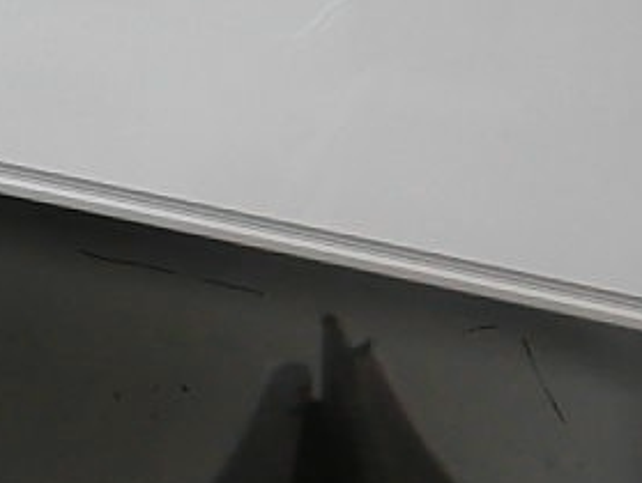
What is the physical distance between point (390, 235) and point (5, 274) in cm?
80.5

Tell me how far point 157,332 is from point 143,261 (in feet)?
0.264

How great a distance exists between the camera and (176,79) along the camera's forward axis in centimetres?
47.5

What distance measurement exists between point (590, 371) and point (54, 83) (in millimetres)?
843

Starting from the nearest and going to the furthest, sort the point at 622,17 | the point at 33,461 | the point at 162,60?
the point at 622,17 < the point at 162,60 < the point at 33,461

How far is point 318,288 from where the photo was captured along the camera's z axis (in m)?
1.225

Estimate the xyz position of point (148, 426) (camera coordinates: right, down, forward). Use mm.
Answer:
(-176, 187, 1175)

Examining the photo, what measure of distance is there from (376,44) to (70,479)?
81.9cm

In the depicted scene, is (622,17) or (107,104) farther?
(107,104)

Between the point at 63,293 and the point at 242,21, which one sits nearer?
the point at 242,21

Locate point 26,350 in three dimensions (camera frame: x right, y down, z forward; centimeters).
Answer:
(-30.7, 11.3, 119.6)

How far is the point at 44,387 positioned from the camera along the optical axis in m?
1.184

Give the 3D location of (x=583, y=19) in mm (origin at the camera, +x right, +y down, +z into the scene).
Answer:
(100, -84, 427)

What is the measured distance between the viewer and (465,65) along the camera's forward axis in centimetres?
44.7

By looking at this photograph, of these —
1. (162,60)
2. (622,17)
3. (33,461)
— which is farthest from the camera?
(33,461)

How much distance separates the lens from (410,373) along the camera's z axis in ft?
3.928

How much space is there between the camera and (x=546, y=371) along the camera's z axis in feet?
3.945

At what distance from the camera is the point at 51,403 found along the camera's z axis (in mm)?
1178

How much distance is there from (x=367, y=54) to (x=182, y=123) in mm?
90

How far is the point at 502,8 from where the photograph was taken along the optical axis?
1.408 ft

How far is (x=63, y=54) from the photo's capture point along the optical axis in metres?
0.478

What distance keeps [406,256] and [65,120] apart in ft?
0.536

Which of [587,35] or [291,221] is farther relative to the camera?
[291,221]
